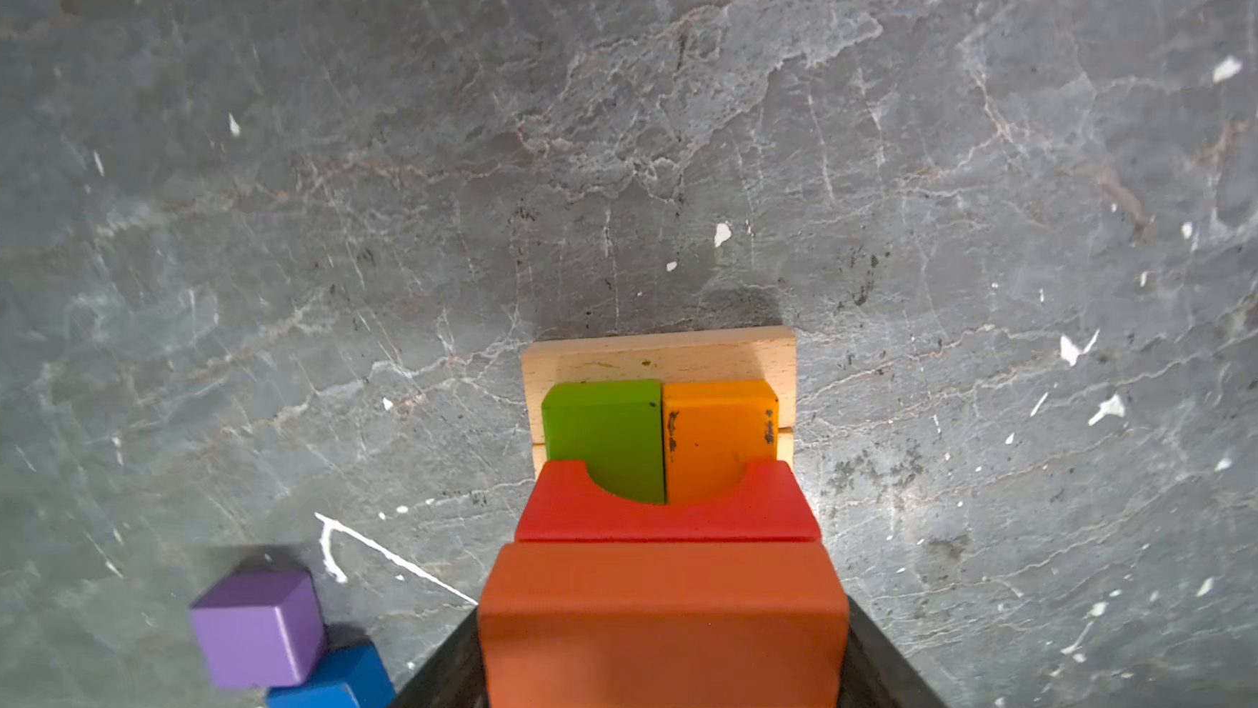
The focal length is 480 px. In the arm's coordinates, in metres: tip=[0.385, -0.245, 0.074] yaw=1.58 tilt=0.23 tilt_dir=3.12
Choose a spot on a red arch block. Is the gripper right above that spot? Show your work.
Red arch block: pixel (662, 521)
Spot straight below the gripper: (659, 632)
Error right in the image ≈ 0.000 m
Error up in the image ≈ 0.018 m
Image right, in the arm's axes = (cos(yaw), sin(yaw)) = (cos(1.58), sin(1.58)) = (-0.009, 1.000)
Image up, in the arm's axes = (-sin(yaw), cos(yaw)) = (-1.000, -0.009)
Move = error right × image right + error up × image up = 0.000 × (-0.009, 1.000) + 0.018 × (-1.000, -0.009) = (-0.018, 0.000) m
Target = tip + move = (0.385, -0.245) + (-0.018, 0.000) = (0.367, -0.245) m
Distance to move = √((-0.018)² + 0.000²) = 0.018 m
Lined up (within 0.02 m)? 0.018 < 0.02, so yes
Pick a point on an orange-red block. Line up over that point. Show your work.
Orange-red block: pixel (662, 639)
Spot straight below the gripper: (659, 632)
Error right in the image ≈ 0.000 m
Error up in the image ≈ 0.011 m
Image right, in the arm's axes = (cos(yaw), sin(yaw)) = (cos(1.58), sin(1.58)) = (-0.009, 1.000)
Image up, in the arm's axes = (-sin(yaw), cos(yaw)) = (-1.000, -0.009)
Move = error right × image right + error up × image up = 0.000 × (-0.009, 1.000) + 0.011 × (-1.000, -0.009) = (-0.011, 0.000) m
Target = tip + move = (0.385, -0.245) + (-0.011, 0.000) = (0.374, -0.245) m
Distance to move = √((-0.011)² + 0.000²) = 0.011 m
Already lined up (within 0.02 m)? 0.011 < 0.02, so yes
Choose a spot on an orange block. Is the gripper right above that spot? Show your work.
Orange block: pixel (717, 431)
Spot straight below the gripper: (659, 632)
Error right in the image ≈ 0.014 m
Error up in the image ≈ 0.026 m
Image right, in the arm's axes = (cos(yaw), sin(yaw)) = (cos(1.58), sin(1.58)) = (-0.009, 1.000)
Image up, in the arm's axes = (-sin(yaw), cos(yaw)) = (-1.000, -0.009)
Move = error right × image right + error up × image up = 0.014 × (-0.009, 1.000) + 0.026 × (-1.000, -0.009) = (-0.026, 0.014) m
Target = tip + move = (0.385, -0.245) + (-0.026, 0.014) = (0.359, -0.231) m
Distance to move = √((-0.026)² + 0.014²) = 0.030 m
Lined up (within 0.02 m)? 0.030 ≥ 0.02, so no
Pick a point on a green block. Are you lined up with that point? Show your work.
Green block: pixel (603, 431)
Spot straight below the gripper: (659, 632)
Error right in the image ≈ -0.014 m
Error up in the image ≈ 0.026 m
Image right, in the arm's axes = (cos(yaw), sin(yaw)) = (cos(1.58), sin(1.58)) = (-0.009, 1.000)
Image up, in the arm's axes = (-sin(yaw), cos(yaw)) = (-1.000, -0.009)
Move = error right × image right + error up × image up = -0.014 × (-0.009, 1.000) + 0.026 × (-1.000, -0.009) = (-0.026, -0.014) m
Target = tip + move = (0.385, -0.245) + (-0.026, -0.014) = (0.359, -0.259) m
Distance to move = √((-0.026)² + (-0.014)²) = 0.030 m
Lined up (within 0.02 m)? 0.030 ≥ 0.02, so no
